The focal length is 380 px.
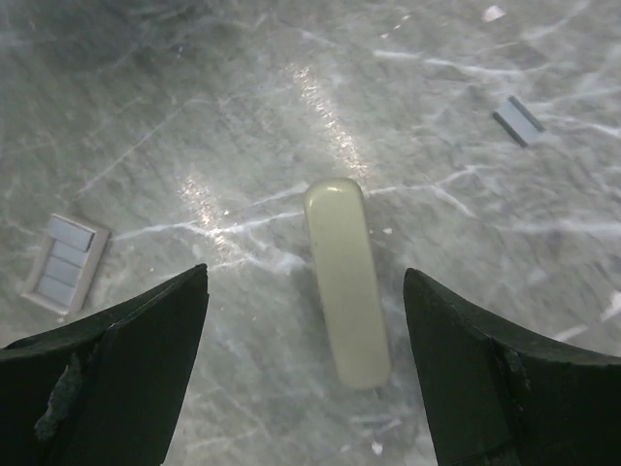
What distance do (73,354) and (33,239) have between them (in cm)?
21.4

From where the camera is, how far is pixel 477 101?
0.214 metres

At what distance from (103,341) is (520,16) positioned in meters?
0.251

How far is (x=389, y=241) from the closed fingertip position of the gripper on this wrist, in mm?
86

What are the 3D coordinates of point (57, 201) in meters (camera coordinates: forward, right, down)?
(0.236, -0.162, -0.018)

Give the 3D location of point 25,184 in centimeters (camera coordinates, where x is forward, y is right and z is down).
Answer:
(23.7, -18.3, -2.9)

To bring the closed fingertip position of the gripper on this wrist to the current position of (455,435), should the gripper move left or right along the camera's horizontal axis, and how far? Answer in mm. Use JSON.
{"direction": "right", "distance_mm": 40}

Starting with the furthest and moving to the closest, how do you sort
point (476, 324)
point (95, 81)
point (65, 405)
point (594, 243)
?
point (95, 81) → point (594, 243) → point (476, 324) → point (65, 405)

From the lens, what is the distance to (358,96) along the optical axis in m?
0.220

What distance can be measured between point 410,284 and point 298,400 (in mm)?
127

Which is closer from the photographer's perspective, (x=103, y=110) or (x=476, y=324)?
(x=476, y=324)

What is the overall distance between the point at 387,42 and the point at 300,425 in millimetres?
230

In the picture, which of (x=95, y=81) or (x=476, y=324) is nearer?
(x=476, y=324)

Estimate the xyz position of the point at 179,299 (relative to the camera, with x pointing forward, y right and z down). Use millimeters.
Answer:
(122, -44, 22)

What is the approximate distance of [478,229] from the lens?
21.6 cm

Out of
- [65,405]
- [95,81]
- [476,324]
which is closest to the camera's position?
[65,405]

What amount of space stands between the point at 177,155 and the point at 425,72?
0.503ft

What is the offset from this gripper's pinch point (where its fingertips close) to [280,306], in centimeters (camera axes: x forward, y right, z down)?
(7.7, -1.6, 2.6)

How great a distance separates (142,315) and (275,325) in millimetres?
135

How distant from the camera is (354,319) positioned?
0.615 ft

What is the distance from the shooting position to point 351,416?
224mm

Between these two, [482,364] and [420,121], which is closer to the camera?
[482,364]

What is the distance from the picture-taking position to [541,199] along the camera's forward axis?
213 millimetres

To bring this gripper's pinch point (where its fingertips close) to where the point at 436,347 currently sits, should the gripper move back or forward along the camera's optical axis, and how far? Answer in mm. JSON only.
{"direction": "back", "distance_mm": 40}

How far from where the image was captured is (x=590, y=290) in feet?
0.696

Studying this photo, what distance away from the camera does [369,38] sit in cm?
21.8

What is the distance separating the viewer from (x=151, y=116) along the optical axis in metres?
0.229
